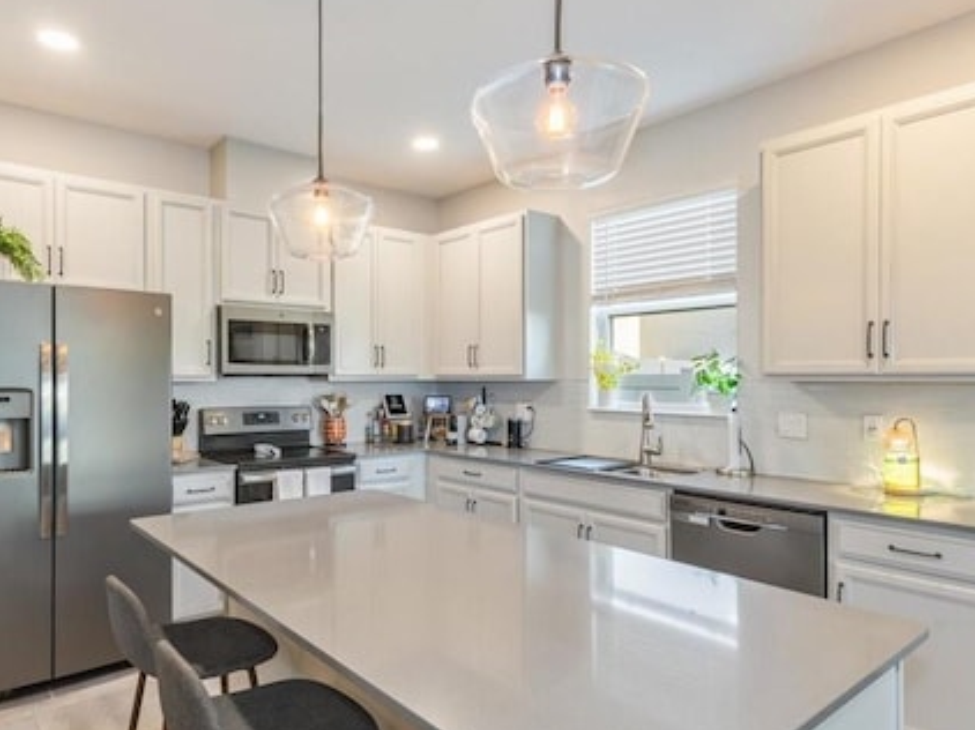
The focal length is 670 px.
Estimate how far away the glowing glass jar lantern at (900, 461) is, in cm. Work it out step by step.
Endpoints: (901, 416), (900, 495)
Physical span ≈ 31.9 cm
Span in the image = √((901 − 900)² + (495 − 416)²) = 79 px
Distance = focal length × physical span / span in the image = 670 × 31.9 / 79 = 270.5 cm
